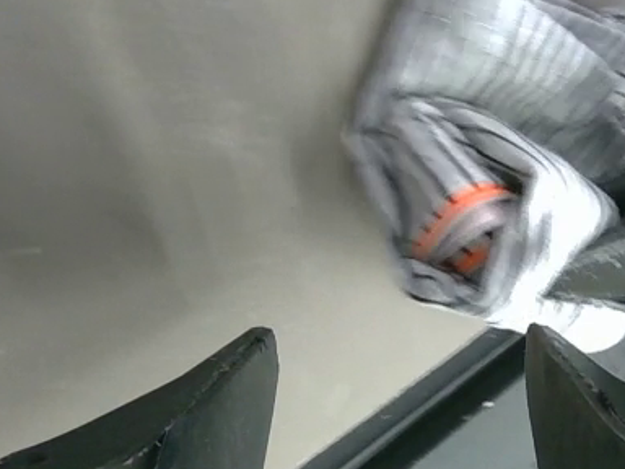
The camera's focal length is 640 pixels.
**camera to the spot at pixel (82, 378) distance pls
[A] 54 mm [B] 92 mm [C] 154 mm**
C

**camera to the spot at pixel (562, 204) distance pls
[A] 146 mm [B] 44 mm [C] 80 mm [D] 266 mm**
A

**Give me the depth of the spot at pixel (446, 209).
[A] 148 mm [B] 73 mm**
A

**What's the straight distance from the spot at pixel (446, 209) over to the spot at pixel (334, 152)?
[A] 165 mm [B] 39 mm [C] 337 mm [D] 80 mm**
B

